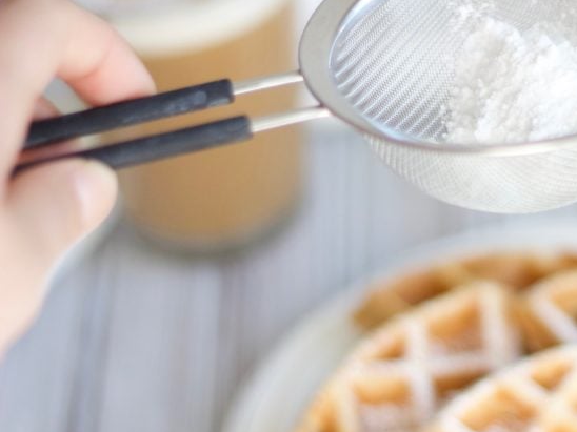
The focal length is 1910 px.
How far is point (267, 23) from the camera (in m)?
0.709
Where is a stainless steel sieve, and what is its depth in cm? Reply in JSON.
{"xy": [422, 40], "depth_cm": 56.1}
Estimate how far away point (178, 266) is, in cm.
75.6
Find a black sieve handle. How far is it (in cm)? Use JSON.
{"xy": [160, 143], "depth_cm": 47.8}
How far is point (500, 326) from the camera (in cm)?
65.7
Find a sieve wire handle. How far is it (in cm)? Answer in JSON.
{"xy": [163, 111], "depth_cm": 49.0}
